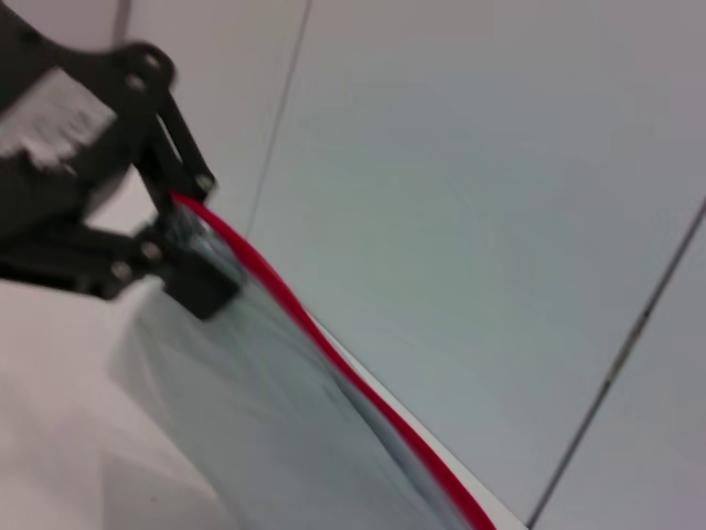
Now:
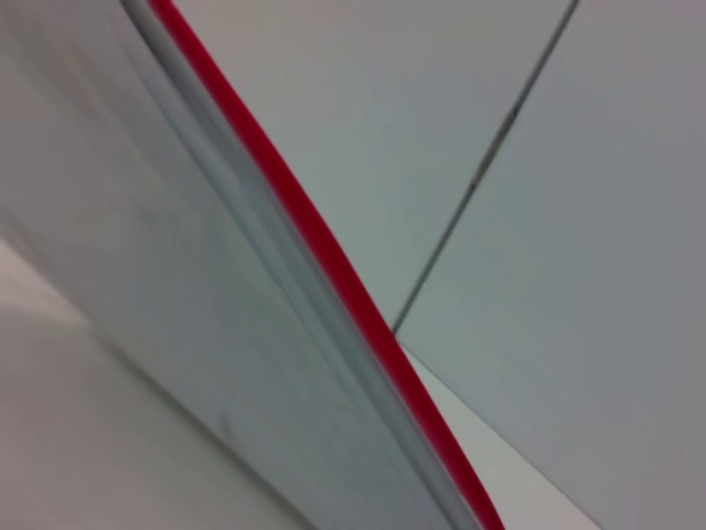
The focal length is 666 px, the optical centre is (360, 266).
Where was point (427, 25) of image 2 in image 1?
[554, 232]
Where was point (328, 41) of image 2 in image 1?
[458, 242]
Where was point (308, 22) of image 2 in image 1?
[439, 225]
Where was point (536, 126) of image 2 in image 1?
[673, 329]
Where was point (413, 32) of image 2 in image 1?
[540, 238]
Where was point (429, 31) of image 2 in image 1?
[556, 237]
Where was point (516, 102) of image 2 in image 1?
[650, 305]
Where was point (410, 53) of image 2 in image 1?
[539, 256]
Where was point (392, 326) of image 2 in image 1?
[532, 518]
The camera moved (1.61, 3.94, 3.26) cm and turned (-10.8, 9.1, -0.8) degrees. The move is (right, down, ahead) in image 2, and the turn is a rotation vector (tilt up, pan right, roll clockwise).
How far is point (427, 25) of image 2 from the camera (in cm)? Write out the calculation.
Match in image 1: (554, 232)
Lens distortion: small
Without the rotation = (554, 232) rotated by (10.8, -9.1, 0.8) degrees = (448, 108)
Parallax in y = 108 − 25 = 83 px
Pixels from centre = 108 − 266 = -158 px
Depth = (focal length × move down − pixels from centre × move ahead) ÷ parallax = (666 × 3.94 − (-158) × 3.26) ÷ 83 = (2624.04 − (-515.08)) ÷ 83 = 3139.12 ÷ 83 = 37.8 cm
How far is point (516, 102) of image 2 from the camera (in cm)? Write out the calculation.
Match in image 1: (650, 305)
Lens distortion: small
Without the rotation = (650, 305) rotated by (10.8, -9.1, 0.8) degrees = (533, 183)
Parallax in y = 183 − 102 = 81 px
Pixels from centre = 183 − 266 = -83 px
Depth = (focal length × move down − pixels from centre × move ahead) ÷ parallax = (666 × 3.94 − (-83) × 3.26) ÷ 81 = (2624.04 − (-270.58)) ÷ 81 = 2894.62 ÷ 81 = 35.7 cm
